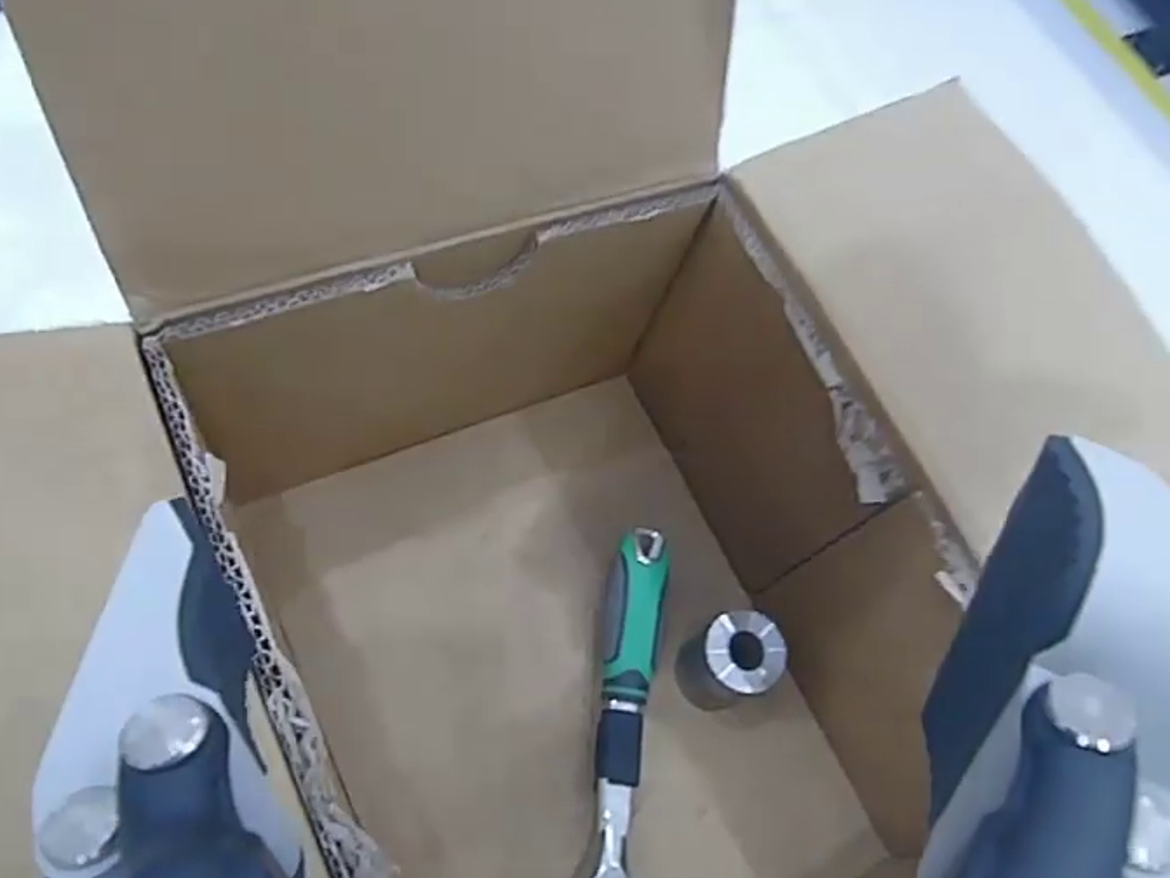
> quick depth q: does the grey metal cylinder at (737, 655) need to go farther from the cam or closer to the cam to get to the box at (389, 126)?
[A] closer
[B] farther
[A]
> Find the box at (389, 126) in the image. Is the grey metal cylinder at (737, 655) to the right or left of it?
[A] right
[B] left
[A]
> In image coordinates, must the grey metal cylinder at (737, 655) move up or down to reach the box at (389, 126)?
[A] down
[B] up
[B]
> Suppose the fingers open to 1.8 centimetres. Is the grey metal cylinder at (737, 655) too wide to slip between them?
[A] No
[B] Yes
[B]
